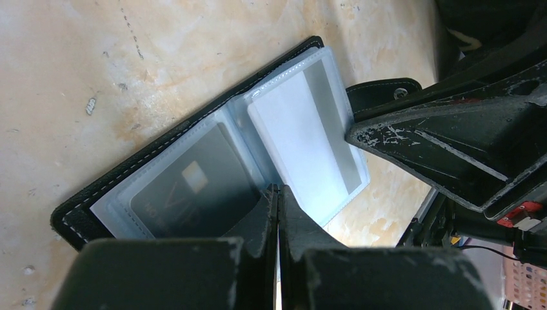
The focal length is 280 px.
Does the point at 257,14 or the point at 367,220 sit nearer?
the point at 257,14

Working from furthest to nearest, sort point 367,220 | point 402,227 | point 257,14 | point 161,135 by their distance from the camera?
point 402,227 → point 367,220 → point 257,14 → point 161,135

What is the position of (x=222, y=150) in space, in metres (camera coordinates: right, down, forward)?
(-0.025, -0.002, 0.125)

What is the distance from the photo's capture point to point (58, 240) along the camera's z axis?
92 millimetres

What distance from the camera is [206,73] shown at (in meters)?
0.125

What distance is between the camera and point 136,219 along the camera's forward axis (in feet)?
0.330

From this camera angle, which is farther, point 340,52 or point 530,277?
point 530,277

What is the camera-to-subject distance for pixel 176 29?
11.4 cm

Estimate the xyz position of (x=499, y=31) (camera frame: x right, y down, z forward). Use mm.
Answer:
(221, -123, 275)

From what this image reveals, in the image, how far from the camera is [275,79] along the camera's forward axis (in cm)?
13.3

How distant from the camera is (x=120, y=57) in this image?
10.1cm

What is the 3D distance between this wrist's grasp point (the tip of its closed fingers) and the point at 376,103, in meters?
0.092

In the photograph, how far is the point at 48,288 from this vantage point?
0.091m

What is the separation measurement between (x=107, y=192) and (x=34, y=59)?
0.047 metres

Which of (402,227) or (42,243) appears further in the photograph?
(402,227)

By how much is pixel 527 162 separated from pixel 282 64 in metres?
0.125

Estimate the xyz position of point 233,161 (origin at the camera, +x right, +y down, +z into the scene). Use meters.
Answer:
(-0.020, 0.003, 0.129)

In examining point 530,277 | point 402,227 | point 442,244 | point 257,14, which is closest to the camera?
point 257,14

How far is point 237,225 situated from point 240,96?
0.207 ft

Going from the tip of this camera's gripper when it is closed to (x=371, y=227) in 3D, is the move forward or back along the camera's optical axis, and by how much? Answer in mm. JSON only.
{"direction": "forward", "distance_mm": 87}

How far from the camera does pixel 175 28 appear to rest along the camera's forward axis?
0.114 metres

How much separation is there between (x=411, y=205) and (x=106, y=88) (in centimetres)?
28.7

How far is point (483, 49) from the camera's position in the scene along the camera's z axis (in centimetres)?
27.4

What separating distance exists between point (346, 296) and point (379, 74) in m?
0.228

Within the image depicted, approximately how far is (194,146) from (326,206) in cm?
8.7

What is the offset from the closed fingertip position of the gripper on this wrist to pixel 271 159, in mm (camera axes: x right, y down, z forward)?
(-3, -17, -11)

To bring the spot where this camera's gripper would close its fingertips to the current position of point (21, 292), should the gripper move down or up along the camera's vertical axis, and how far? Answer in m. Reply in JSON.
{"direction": "down", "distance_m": 0.024}
